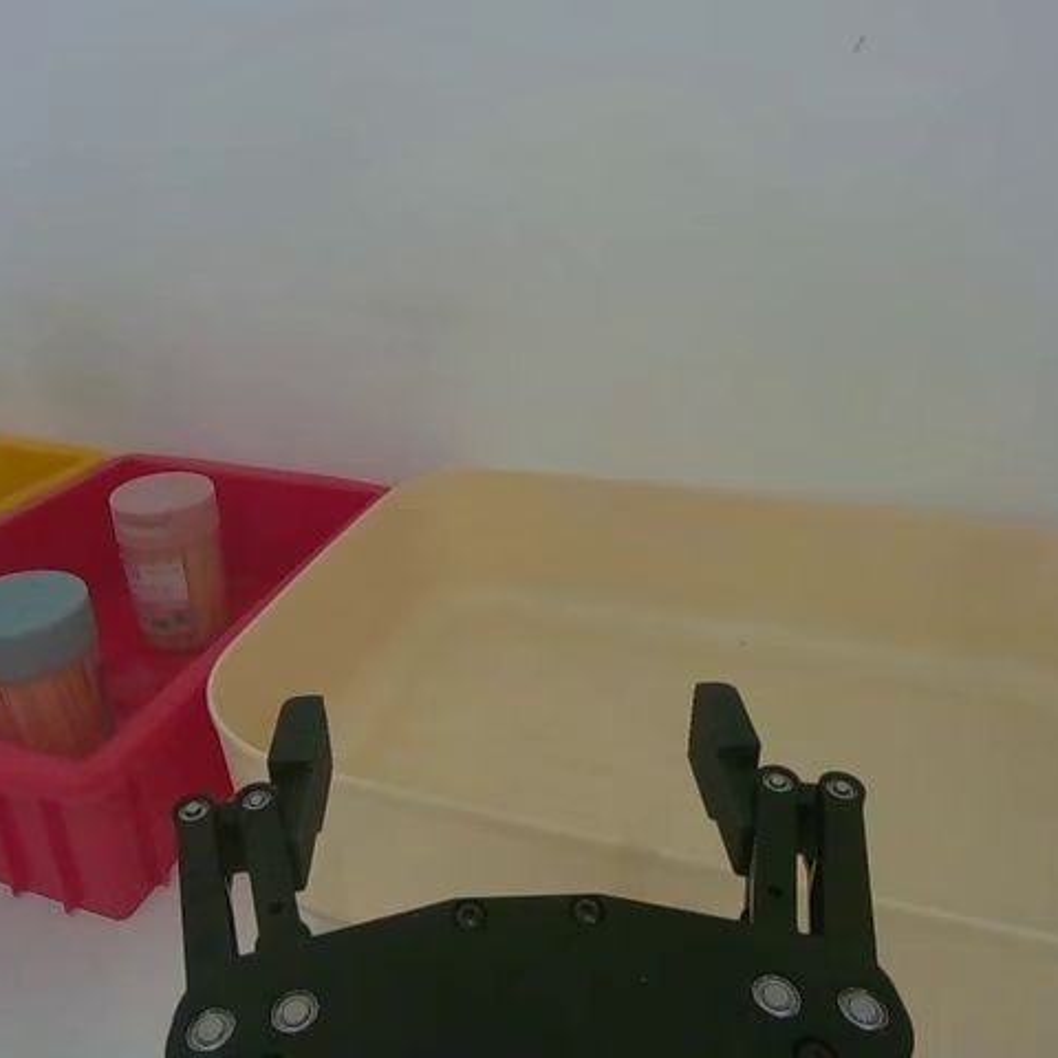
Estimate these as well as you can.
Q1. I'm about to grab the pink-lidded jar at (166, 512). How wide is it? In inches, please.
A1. Around 1.8 in

